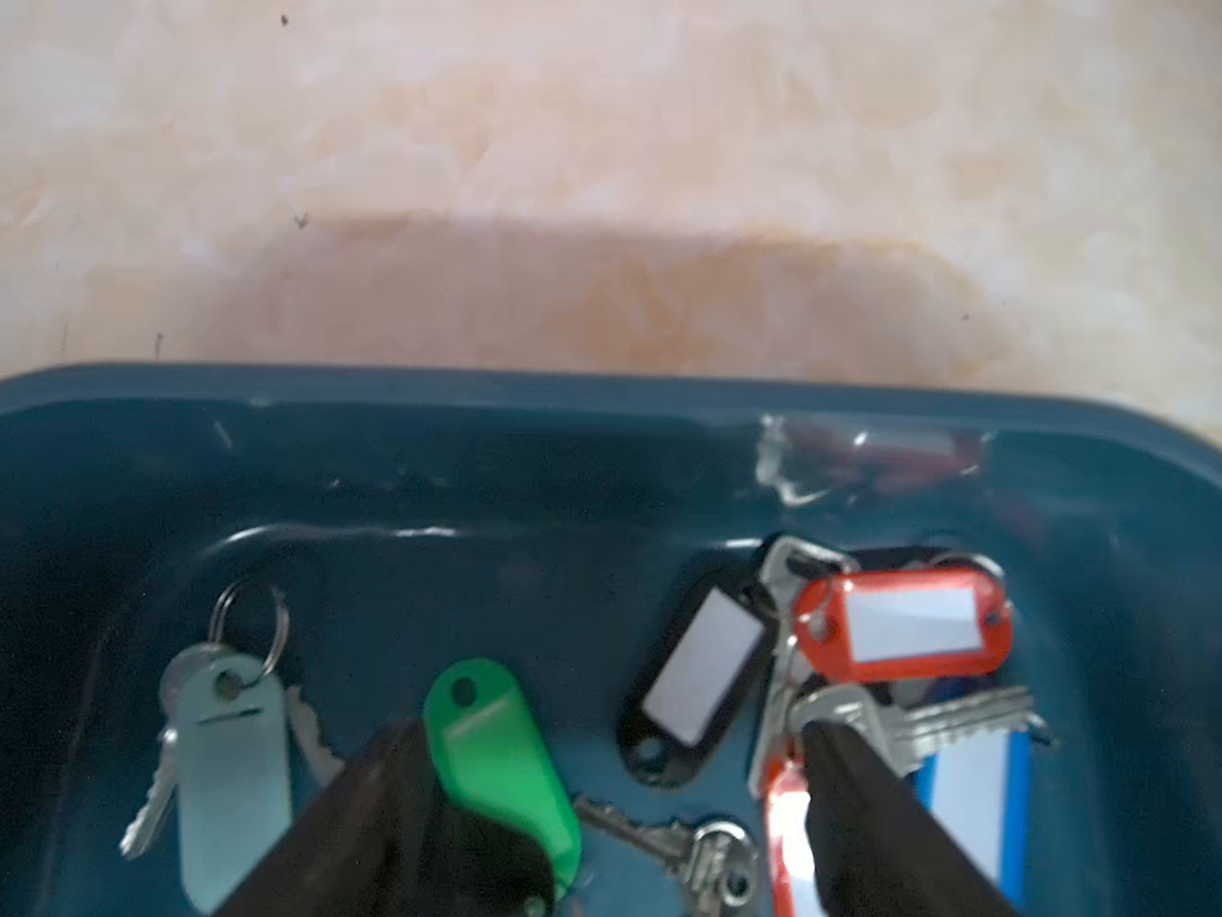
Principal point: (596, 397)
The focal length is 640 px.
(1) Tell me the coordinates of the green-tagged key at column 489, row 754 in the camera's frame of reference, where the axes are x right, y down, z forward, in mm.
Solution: (-26, 73, 139)
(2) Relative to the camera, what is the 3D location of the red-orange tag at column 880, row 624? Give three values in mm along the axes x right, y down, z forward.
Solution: (62, 49, 147)
